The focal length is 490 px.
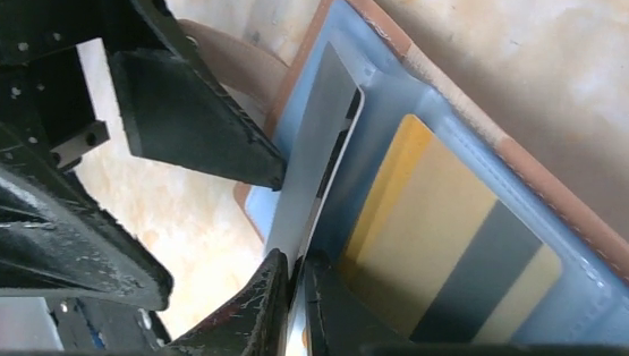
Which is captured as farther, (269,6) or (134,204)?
(134,204)

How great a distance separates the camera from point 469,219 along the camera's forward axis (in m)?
0.115

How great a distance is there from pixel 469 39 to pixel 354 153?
0.047 meters

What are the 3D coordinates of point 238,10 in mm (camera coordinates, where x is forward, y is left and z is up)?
(226, 35, 76)

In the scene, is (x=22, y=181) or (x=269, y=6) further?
(x=269, y=6)

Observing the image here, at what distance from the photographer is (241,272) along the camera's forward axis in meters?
0.220

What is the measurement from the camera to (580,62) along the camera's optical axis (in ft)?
0.388

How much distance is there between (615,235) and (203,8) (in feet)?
0.697

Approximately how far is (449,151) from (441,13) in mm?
52

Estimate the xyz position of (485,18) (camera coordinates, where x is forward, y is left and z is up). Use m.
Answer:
(0.136, -0.047, 0.044)

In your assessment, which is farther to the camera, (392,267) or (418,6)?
(418,6)

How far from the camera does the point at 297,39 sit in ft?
0.639

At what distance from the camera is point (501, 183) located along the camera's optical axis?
110 mm

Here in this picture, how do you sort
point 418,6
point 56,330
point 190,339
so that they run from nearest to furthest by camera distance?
point 190,339 → point 418,6 → point 56,330

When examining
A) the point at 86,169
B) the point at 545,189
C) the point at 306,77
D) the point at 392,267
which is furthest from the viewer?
the point at 86,169

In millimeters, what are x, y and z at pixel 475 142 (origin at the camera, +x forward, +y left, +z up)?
(116, -38, 8)

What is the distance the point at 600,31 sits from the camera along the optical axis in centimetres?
11.5

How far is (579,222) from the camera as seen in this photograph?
0.340 feet

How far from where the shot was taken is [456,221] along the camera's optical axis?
0.385 feet

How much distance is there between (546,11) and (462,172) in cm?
4.8

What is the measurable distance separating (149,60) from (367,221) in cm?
10.5

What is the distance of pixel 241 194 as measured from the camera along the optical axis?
21.7 centimetres

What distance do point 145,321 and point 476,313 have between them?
228 mm
